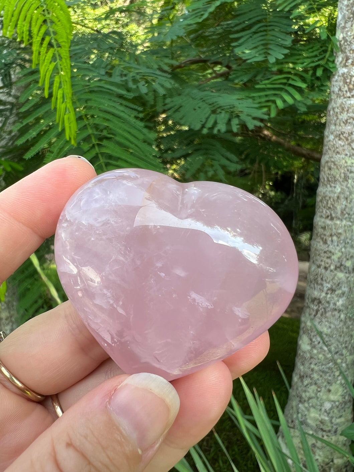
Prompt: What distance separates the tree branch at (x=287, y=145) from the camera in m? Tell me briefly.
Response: The depth of the tree branch at (x=287, y=145) is 1.218 meters.

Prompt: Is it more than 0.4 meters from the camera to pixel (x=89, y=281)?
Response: Yes

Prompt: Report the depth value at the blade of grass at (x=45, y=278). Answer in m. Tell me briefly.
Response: The blade of grass at (x=45, y=278) lies at roughly 0.978 meters from the camera.

